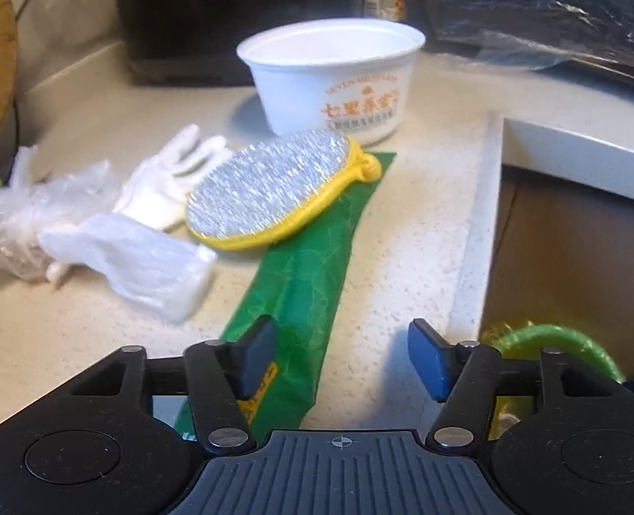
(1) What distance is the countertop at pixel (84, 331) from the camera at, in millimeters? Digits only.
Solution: 177
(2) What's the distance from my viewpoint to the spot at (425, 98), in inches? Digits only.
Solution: 13.3
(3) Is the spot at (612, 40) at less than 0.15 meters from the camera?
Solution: No.
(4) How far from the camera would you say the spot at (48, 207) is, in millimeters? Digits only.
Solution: 202
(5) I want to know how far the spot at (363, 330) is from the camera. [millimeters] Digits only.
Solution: 167
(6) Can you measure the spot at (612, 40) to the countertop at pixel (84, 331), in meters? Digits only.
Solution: 0.570
